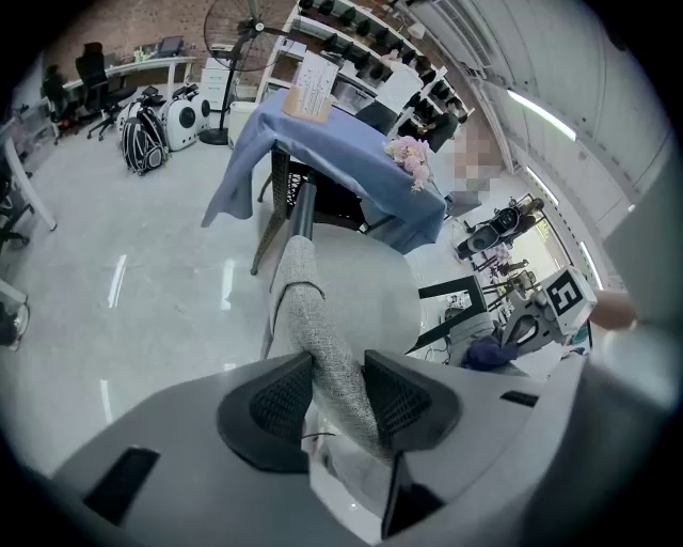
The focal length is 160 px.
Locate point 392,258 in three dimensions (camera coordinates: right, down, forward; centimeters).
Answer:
(18.3, -5.2, 52.5)

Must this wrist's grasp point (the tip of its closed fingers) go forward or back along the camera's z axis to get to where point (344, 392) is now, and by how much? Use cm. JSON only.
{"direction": "back", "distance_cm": 2.7}

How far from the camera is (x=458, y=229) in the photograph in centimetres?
331.9

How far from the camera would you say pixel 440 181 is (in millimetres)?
1521

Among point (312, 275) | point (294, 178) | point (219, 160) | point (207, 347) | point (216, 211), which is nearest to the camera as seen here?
point (312, 275)

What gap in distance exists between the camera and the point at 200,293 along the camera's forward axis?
0.585 metres

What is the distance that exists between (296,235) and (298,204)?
0.127ft

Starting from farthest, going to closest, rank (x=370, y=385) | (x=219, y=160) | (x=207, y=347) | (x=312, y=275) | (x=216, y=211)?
(x=219, y=160) → (x=207, y=347) → (x=216, y=211) → (x=312, y=275) → (x=370, y=385)

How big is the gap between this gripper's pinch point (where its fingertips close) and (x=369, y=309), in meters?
0.282

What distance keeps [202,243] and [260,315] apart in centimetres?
49.1

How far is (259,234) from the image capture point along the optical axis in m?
0.850

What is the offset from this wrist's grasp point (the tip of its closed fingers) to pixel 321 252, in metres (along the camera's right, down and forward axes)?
(-0.047, -0.103, 0.271)

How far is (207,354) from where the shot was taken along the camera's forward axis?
50.5cm

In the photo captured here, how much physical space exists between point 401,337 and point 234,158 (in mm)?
578

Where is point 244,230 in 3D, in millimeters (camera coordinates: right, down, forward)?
(-522, -243, 817)

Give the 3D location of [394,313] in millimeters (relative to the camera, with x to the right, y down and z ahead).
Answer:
(154, 110, 420)

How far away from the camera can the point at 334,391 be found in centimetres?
8.4

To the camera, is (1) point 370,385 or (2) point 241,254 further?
(2) point 241,254

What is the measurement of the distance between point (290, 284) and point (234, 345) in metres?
0.675

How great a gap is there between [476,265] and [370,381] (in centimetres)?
375.9

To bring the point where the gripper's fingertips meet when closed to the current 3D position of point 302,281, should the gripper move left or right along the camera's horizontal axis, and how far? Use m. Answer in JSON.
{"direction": "left", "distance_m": 0.032}

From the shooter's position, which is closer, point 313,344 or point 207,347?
point 313,344

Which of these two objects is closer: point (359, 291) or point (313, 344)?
point (313, 344)

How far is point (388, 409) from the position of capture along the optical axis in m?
0.070

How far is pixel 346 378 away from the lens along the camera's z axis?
0.283 feet

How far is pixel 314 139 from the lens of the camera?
9.76 inches

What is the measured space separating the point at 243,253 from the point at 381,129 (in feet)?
6.542
